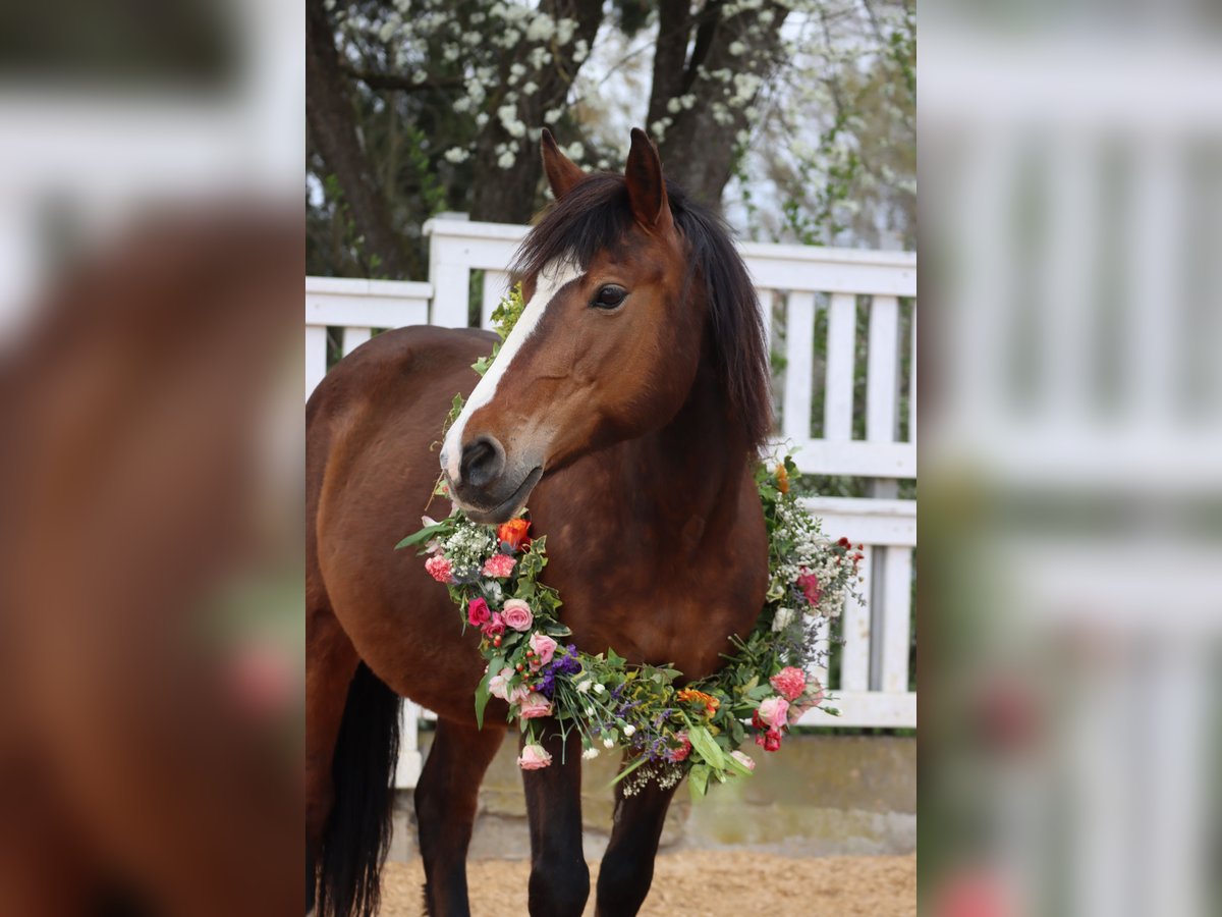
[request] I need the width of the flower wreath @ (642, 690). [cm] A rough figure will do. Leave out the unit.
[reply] 75
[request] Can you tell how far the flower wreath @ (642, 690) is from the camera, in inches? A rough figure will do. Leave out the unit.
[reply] 120
